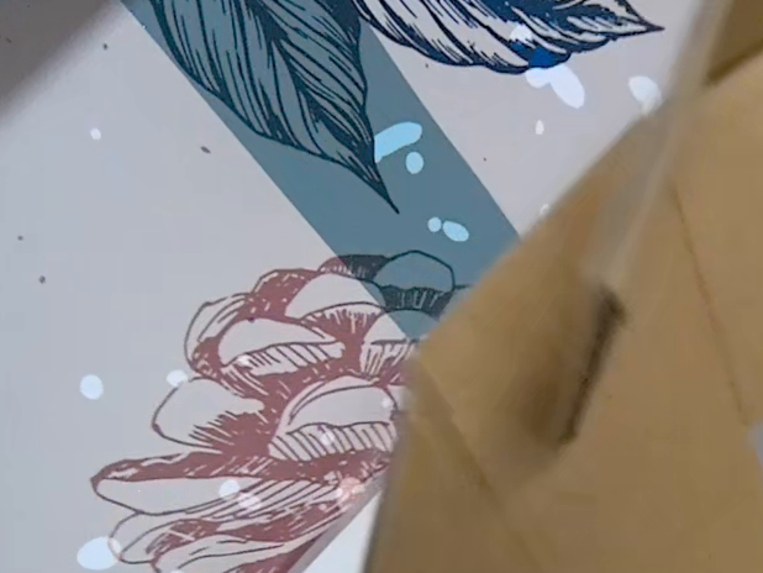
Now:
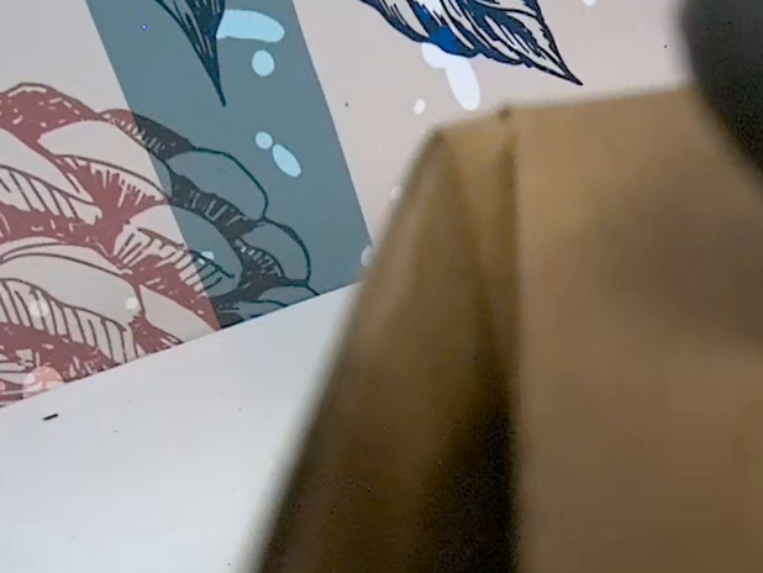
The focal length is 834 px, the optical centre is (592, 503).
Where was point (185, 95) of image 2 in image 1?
[369, 220]
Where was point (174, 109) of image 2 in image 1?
[365, 236]
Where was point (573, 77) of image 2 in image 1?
[651, 26]
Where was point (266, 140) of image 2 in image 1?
[436, 223]
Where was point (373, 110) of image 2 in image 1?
[504, 154]
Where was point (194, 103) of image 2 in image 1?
[377, 223]
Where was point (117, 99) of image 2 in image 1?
[325, 251]
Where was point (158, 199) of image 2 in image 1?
[378, 313]
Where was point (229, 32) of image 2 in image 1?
[382, 152]
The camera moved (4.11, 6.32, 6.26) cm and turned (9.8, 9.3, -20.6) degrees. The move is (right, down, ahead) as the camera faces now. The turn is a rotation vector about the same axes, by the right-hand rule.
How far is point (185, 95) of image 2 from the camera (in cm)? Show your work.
Match in image 1: (369, 220)
Lens distortion: small, but non-square pixels can throw off triangulation
Estimated depth ≈ 38.4 cm
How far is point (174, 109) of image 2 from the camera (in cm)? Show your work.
Match in image 1: (365, 236)
Lens distortion: small, but non-square pixels can throw off triangulation
Estimated depth ≈ 38.4 cm
